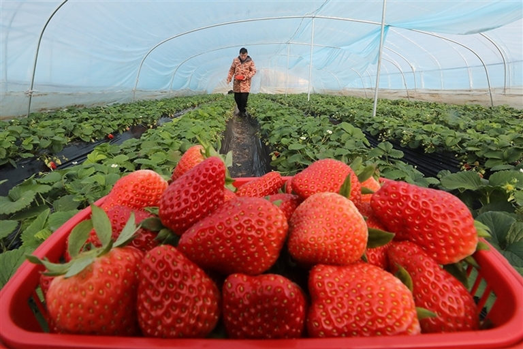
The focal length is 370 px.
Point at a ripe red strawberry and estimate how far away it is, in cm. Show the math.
Position in the image: (359, 303)
Endpoints: (310, 295), (415, 311)
Apparent span = √((415 - 310)² + (311 - 295)²) = 106 px
Physical span ≈ 4.3 cm
Depth = focal length · physical span / apparent span = 370 · 4.3 / 106 = 15.0 cm
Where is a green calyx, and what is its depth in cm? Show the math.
Position in the image: (80, 241)
Endpoints: (45, 272), (133, 215)
Apparent span = √((133 - 45)² + (272 - 215)²) = 105 px
Physical span ≈ 4.7 cm
Depth = focal length · physical span / apparent span = 370 · 4.7 / 105 = 16.6 cm
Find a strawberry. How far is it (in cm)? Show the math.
Position in the image: (95, 282)
Endpoints: (83, 332), (105, 213)
Apparent span = √((105 - 83)² + (332 - 213)²) = 121 px
Physical span ≈ 4.8 cm
Depth = focal length · physical span / apparent span = 370 · 4.8 / 121 = 14.7 cm
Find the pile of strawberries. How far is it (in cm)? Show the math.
Position in the image: (265, 258)
Endpoints: (30, 258), (472, 251)
Apparent span = √((472 - 30)² + (258 - 251)²) = 442 px
Physical span ≈ 19.5 cm
Depth = focal length · physical span / apparent span = 370 · 19.5 / 442 = 16.3 cm
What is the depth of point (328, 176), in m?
0.23
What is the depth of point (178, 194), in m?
0.18
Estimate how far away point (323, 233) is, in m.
0.17
